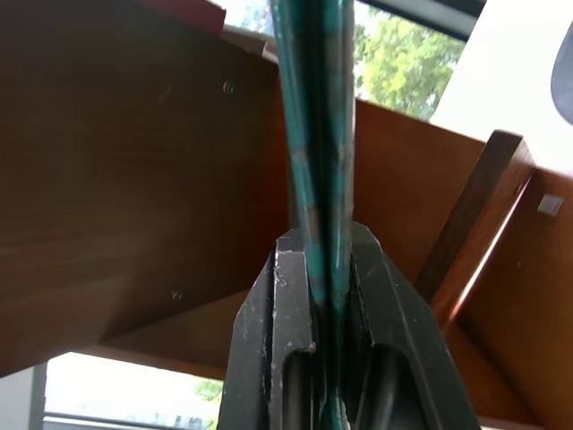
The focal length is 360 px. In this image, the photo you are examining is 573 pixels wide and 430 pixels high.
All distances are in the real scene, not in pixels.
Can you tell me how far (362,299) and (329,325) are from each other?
0.01m

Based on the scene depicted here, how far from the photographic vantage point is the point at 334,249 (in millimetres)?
64

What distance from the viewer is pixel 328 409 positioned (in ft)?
0.25

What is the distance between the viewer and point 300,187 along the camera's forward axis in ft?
0.20

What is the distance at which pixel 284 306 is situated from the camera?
0.210ft

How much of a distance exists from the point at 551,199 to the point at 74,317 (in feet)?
1.24

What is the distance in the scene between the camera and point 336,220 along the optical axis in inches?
2.43

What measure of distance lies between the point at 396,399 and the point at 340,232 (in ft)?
0.10

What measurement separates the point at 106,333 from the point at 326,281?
0.19m

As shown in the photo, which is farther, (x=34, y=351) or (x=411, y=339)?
(x=34, y=351)

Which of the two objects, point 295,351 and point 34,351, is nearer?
point 295,351

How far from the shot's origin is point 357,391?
6.6 centimetres

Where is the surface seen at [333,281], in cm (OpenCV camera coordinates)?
(0.9, 1.2, 6.6)

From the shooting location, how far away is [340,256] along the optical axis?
0.06 m

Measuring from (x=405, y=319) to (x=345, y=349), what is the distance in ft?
0.05

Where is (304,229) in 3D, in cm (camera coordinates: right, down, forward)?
(0.3, 0.2, 6.3)

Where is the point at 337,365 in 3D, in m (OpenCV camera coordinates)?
(0.010, 0.030, 0.071)

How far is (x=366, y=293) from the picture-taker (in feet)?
0.21

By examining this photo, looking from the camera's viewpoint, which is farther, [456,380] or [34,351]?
[34,351]

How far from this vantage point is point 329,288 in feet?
0.22
